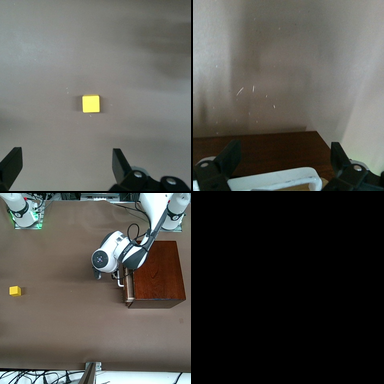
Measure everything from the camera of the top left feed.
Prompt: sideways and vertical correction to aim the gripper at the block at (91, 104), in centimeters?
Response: 5.0 right, 0.0 up

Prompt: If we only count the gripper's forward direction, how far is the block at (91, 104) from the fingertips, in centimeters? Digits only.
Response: 29.9

